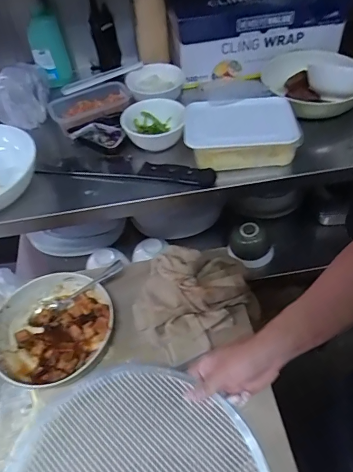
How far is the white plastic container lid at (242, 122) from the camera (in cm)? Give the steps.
Opposite edges: (184, 125), (297, 121)
Actual size ≈ 19.4 cm
Size in the image = √((297 - 184)² + (125 - 121)²) = 113 px
Focal length ≈ 380 px
Distance = focal length · actual size / size in the image = 380 · 19.4 / 113 = 65.2 cm
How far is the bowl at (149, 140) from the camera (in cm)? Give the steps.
Opposite edges: (120, 123), (183, 123)
Actual size ≈ 11.6 cm
Size in the image = 183 - 120 = 63 px
Distance = focal length · actual size / size in the image = 380 · 11.6 / 63 = 70.0 cm
